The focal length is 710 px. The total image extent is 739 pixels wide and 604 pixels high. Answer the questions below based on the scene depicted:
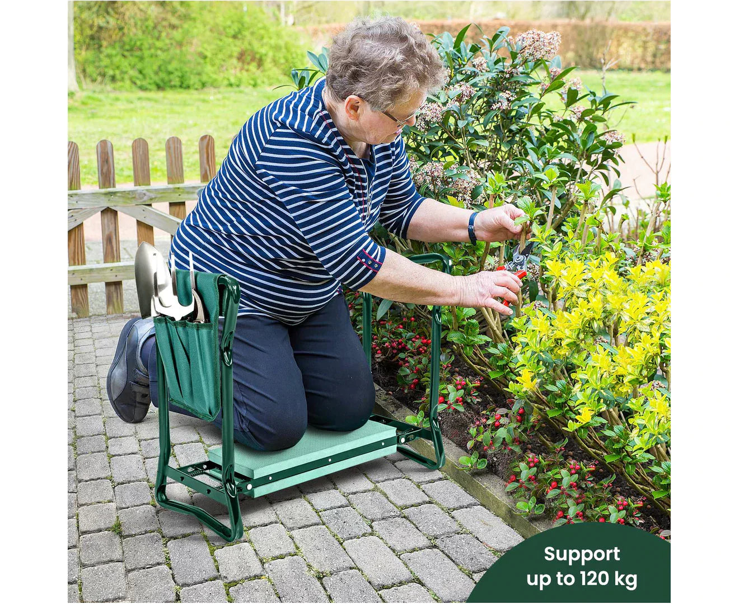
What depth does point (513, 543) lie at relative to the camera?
2.29 m

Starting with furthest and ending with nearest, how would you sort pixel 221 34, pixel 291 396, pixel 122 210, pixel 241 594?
pixel 221 34 → pixel 122 210 → pixel 291 396 → pixel 241 594

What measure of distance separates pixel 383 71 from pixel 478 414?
1.47 meters

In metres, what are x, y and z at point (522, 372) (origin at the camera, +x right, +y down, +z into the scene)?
(0.50, 0.23, 2.29)

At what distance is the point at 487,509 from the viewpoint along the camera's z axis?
2.51 m

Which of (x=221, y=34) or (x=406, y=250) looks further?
(x=221, y=34)

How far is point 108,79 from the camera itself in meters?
15.0

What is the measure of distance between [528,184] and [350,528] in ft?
5.38

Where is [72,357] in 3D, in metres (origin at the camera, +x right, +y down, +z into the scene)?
(-1.78, 0.33, 4.23)

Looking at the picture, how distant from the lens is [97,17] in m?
14.6

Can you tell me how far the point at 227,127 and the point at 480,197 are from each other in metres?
11.1

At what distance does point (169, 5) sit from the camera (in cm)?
1472

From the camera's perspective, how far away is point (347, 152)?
2457 mm

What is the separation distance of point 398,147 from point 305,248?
627 mm

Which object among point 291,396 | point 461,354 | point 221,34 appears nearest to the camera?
point 291,396

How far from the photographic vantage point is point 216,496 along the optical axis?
2373 mm

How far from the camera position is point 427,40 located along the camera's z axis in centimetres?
240

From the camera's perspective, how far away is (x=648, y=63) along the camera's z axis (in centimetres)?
1673

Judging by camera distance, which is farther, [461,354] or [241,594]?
[461,354]

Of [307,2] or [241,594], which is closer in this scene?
[241,594]

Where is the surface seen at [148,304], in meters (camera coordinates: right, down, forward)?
(-0.71, 0.01, 2.28)

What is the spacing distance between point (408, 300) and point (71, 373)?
2370 mm

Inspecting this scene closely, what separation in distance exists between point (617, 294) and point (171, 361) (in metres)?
1.44
